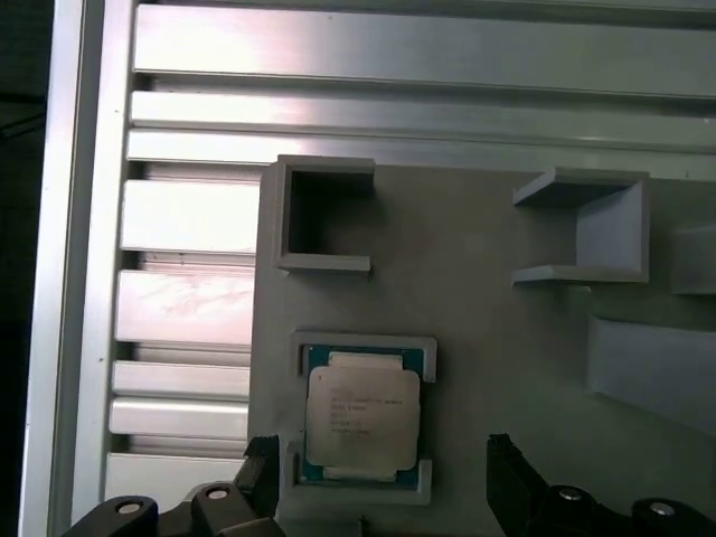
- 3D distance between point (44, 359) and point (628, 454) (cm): 25
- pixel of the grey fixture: (492, 337)
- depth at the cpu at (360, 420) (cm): 17
